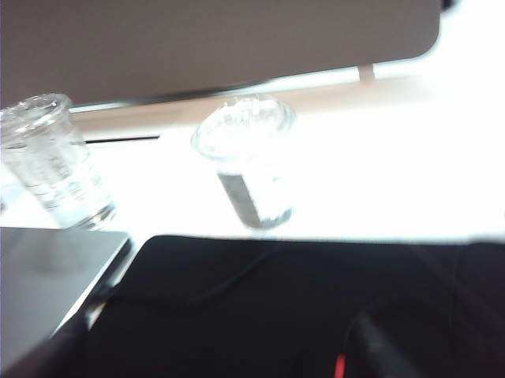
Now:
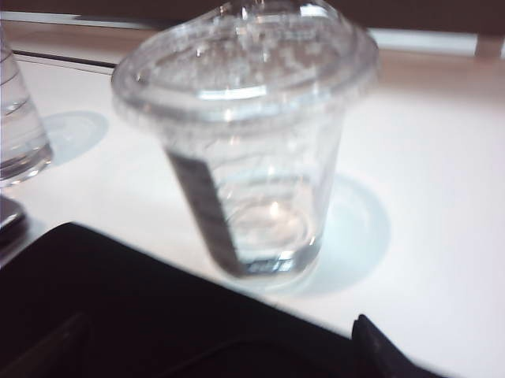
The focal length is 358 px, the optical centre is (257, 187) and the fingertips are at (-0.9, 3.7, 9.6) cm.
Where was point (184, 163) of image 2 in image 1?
[229, 177]
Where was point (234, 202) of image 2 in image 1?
[254, 190]
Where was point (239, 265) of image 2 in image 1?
[260, 222]
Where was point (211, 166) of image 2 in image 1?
[242, 175]
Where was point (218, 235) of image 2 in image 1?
[248, 208]
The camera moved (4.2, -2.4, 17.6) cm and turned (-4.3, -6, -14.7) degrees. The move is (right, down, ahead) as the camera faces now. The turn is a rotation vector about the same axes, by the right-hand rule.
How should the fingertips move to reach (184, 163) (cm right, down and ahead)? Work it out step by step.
Match in image 1: (229, 177)
Lens distortion: small
With the camera's turn undone = (229, 177) rotated by (4.3, 6, 14.7) degrees = (273, 148)
Parallax in x = 273 - 184 = 89 px
Pixels from centre = 273 - 257 = 16 px
Depth = (focal length · move right - pixels from centre · move ahead) / parallax = (358 · 4.2 - 16 · 17.6) / 89 = (1503.6 - 281.6) / 89 = 1222 / 89 = 13.7 cm
Right of the camera = (x - centre x) · depth / focal length = (184 - 257) · 13.7 / 358 = -2.8 cm
Down from the camera = (y - centre y) · depth / focal length = (163 - 187) · 13.7 / 358 = -0.9 cm
Offset = (right, down, depth) - fingertips = (-2.8, -0.9, 13.7) - (-0.9, 3.7, 9.6) = (-1.9, -4.6, 4.1) cm
Is that point where the fingertips would close? no
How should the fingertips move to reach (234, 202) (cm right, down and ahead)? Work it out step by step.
Match in image 1: (254, 190)
Lens distortion: small
With the camera's turn undone = (254, 190) rotated by (4.3, 6, 14.7) degrees = (294, 167)
Parallax in x = 294 - 234 = 60 px
Pixels from centre = 294 - 257 = 37 px
Depth = (focal length · move right - pixels from centre · move ahead) / parallax = (358 · 4.2 - 37 · 17.6) / 60 = (1503.6 - 651.2) / 60 = 852.4 / 60 = 14.2 cm
Right of the camera = (x - centre x) · depth / focal length = (234 - 257) · 14.2 / 358 = -0.9 cm
Down from the camera = (y - centre y) · depth / focal length = (202 - 187) · 14.2 / 358 = 0.6 cm
Offset = (right, down, depth) - fingertips = (-0.9, 0.6, 14.2) - (-0.9, 3.7, 9.6) = (0.0, -3.1, 4.6) cm
Is that point where the fingertips would close? no
